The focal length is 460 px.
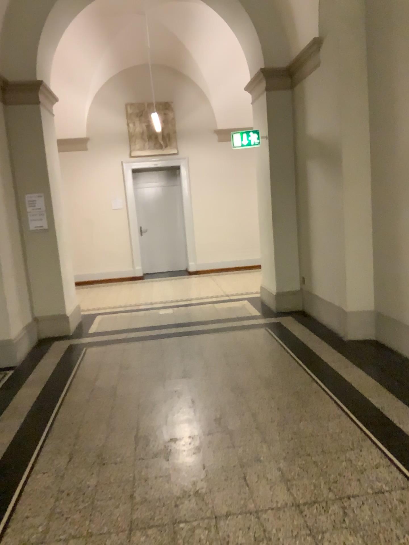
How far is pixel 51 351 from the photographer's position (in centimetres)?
481

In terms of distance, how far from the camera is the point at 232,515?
2.16m

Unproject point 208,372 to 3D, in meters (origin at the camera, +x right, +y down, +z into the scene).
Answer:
(0.04, 0.92, 3.96)

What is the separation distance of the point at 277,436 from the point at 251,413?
0.36 m

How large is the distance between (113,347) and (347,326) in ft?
8.02

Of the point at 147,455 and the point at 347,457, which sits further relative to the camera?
the point at 147,455

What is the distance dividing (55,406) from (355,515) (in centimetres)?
232

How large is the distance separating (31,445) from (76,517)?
0.88 m

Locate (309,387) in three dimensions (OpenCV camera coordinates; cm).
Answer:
(80, 92, 349)

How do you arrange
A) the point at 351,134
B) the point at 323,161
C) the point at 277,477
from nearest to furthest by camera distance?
the point at 277,477 < the point at 351,134 < the point at 323,161

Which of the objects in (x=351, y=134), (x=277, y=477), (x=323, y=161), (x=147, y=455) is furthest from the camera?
(x=323, y=161)

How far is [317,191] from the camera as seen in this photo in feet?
16.1

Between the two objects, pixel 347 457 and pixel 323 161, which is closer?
pixel 347 457

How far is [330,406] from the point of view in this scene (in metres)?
3.15

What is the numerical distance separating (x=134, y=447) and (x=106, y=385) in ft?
3.54

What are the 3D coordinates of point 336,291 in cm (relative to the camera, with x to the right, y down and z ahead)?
(138, 26, 473)

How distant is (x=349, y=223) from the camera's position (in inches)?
176

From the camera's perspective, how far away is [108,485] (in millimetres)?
2463

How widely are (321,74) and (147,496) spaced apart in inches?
164

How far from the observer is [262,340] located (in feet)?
15.5

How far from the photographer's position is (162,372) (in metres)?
4.04

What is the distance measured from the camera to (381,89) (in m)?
3.96
